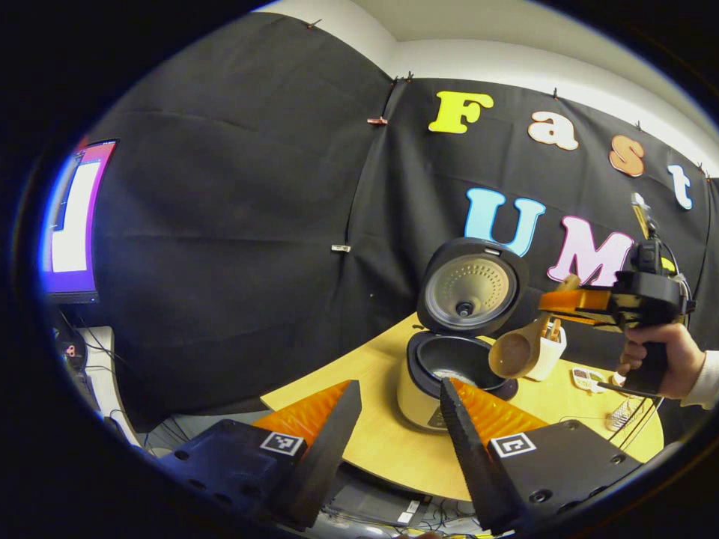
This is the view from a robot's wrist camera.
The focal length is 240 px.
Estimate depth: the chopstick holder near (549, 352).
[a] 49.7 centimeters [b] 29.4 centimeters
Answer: a
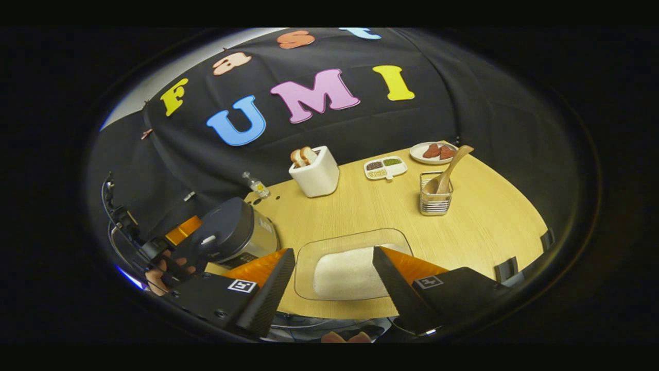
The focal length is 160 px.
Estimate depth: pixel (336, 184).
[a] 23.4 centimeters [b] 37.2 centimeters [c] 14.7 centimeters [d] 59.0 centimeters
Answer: d
